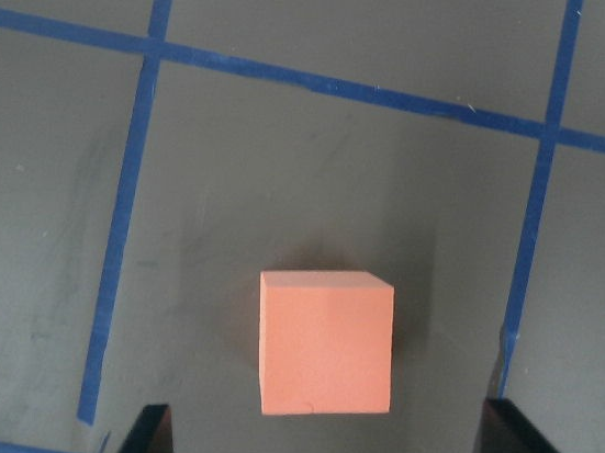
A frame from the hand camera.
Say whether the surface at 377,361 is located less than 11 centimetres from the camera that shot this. No.
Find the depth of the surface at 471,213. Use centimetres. 30.4 centimetres.
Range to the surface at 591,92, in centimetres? 30.6 centimetres.
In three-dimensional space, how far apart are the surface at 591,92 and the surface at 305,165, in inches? 6.9 inches.
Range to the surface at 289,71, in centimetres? 28.9 centimetres.
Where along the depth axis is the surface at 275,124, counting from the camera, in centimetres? 29.0 centimetres.
